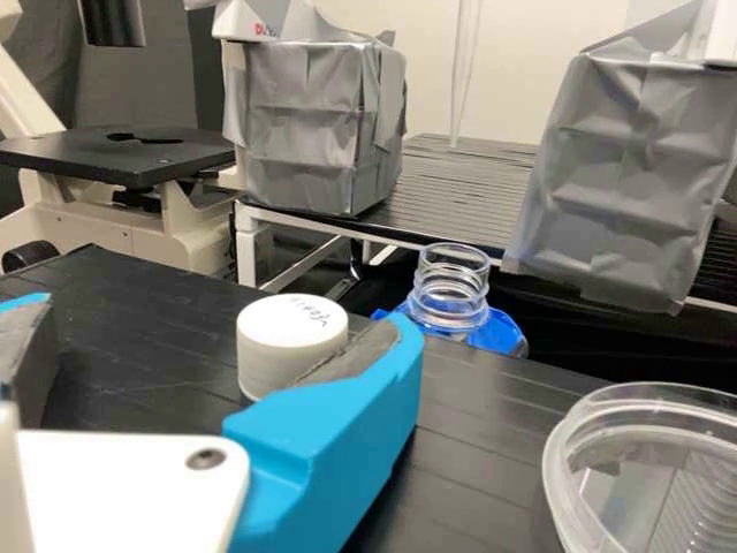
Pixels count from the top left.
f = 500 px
Operator: Judging by depth from the camera, is the white cap at (272, 357) closer or farther than the grey-wrapped block at (316, 108)?
Robot: closer
Operator: Is the width of the grey-wrapped block at (316, 108) shorter than 6 cm? Reply YES or NO.
Robot: NO
Operator: Measured from the white cap at (272, 357), is the grey-wrapped block at (316, 108) up or down in the camera frame?
Robot: up
